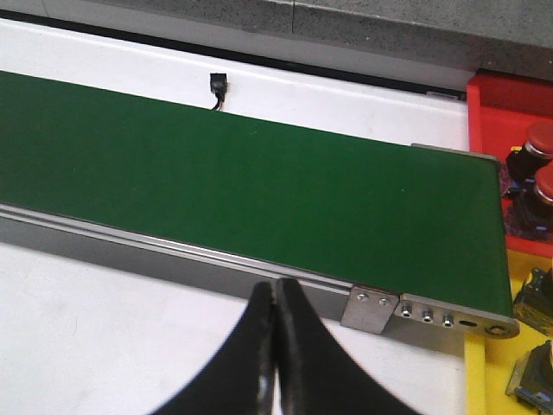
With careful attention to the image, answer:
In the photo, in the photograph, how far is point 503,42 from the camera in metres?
0.456

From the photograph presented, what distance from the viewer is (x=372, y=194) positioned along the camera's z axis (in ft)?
1.152

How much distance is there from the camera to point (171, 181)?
0.354 metres

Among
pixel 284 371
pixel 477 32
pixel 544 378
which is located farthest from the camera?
pixel 477 32

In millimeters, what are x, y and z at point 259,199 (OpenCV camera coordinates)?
(-12, 2, 345)

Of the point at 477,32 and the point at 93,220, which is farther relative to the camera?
the point at 477,32

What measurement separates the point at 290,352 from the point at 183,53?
566 millimetres

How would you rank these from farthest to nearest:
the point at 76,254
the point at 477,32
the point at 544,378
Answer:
the point at 477,32 → the point at 76,254 → the point at 544,378

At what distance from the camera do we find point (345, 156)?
376 millimetres

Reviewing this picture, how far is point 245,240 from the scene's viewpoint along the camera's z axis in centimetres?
32.0

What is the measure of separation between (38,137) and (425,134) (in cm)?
40.3

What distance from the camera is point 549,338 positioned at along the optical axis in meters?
0.351

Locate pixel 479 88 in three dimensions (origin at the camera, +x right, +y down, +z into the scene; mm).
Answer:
(243, -129, 509)

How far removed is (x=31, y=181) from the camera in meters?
0.351

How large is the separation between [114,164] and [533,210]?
0.366 m

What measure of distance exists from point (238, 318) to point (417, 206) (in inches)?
6.85

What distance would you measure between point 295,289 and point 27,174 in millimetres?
329

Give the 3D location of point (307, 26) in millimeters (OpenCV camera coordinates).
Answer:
(39, -200, 500)

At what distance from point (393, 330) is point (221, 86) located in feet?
1.120

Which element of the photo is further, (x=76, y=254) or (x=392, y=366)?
(x=76, y=254)

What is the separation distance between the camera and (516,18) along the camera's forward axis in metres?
0.481

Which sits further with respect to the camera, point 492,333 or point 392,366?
point 392,366

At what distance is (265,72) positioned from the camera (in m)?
0.562
